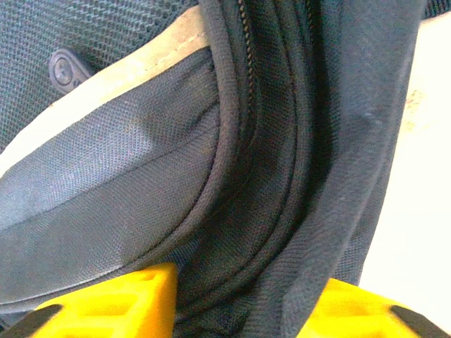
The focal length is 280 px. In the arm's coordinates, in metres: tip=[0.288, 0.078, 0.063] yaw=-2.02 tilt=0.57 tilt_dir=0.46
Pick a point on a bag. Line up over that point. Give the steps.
Bag: at (223, 149)
Where the gripper would land: (227, 278)
Error right in the image ≈ 0.004 m
Error up in the image ≈ 0.043 m
Image right, in the arm's axes = (cos(yaw), sin(yaw)) = (cos(-2.02), sin(-2.02)) = (-0.434, -0.901)
Image up, in the arm's axes = (-sin(yaw), cos(yaw)) = (0.901, -0.434)
Move = error right × image right + error up × image up = 0.004 × (-0.434, -0.901) + 0.043 × (0.901, -0.434) = (0.037, -0.022) m
Target = tip + move = (0.288, 0.078) + (0.037, -0.022) = (0.325, 0.056) m
Length of the move = √(0.037² + (-0.022)²) = 0.043 m
Lined up to begin with (within 0.02 m)? 0.043 ≥ 0.02, so no
